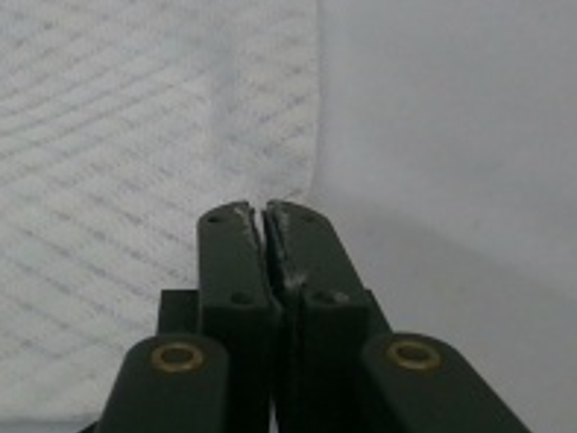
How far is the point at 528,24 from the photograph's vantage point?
16.6 cm

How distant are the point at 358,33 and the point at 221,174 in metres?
0.05

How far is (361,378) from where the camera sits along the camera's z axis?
2.78 inches

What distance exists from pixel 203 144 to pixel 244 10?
0.04 meters

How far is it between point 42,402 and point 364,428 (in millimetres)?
87

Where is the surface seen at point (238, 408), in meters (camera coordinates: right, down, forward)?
(-0.006, 0.023, 0.077)

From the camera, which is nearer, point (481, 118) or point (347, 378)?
point (347, 378)

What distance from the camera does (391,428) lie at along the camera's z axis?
62 mm

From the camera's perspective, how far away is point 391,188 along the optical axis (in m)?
0.16

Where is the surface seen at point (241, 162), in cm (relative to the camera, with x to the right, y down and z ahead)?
(-1.2, -1.3, 15.5)

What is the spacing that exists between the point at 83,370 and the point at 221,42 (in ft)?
0.29

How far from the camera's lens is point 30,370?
13.8 cm

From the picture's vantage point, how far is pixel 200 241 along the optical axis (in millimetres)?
93

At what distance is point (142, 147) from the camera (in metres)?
0.16

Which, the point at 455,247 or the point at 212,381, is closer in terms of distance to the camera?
the point at 212,381

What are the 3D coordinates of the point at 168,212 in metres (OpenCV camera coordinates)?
(-0.029, -0.001, 0.150)

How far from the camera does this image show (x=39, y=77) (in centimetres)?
16.4

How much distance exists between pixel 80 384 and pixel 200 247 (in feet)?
0.20

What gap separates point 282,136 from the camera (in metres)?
0.16

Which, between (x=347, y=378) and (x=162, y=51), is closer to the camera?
(x=347, y=378)
